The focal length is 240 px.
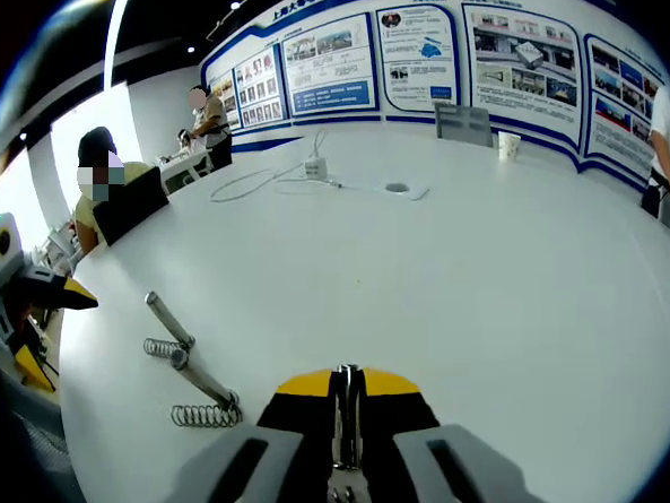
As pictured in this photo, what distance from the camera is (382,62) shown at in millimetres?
1589

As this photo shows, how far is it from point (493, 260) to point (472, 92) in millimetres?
1907

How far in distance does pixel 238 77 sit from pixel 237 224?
3.668 metres

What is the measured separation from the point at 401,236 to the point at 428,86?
1970mm

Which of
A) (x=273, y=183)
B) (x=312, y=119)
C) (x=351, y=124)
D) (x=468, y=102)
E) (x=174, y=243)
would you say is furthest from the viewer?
(x=312, y=119)

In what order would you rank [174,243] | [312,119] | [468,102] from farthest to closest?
[312,119]
[468,102]
[174,243]

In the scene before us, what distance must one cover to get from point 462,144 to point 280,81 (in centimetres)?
260.1

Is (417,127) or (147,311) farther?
(417,127)

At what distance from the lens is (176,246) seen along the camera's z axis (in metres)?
0.317

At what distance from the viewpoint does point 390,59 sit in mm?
1529

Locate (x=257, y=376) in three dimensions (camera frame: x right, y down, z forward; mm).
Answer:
(-55, 85, 141)

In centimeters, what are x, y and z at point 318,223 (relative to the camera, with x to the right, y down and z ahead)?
(-2.2, -3.6, 30.6)

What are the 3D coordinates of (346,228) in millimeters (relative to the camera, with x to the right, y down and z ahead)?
(13, -27, 284)

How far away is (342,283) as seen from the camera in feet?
0.683

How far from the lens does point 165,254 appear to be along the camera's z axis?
0.304 m

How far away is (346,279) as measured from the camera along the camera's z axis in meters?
0.211

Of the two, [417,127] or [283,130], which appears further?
[283,130]

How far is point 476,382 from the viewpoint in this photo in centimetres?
11.3

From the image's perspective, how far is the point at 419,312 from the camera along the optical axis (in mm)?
169

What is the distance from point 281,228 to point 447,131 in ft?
5.168

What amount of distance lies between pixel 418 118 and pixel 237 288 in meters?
2.108

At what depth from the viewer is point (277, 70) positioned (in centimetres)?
223.7

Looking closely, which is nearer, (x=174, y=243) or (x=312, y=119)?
(x=174, y=243)
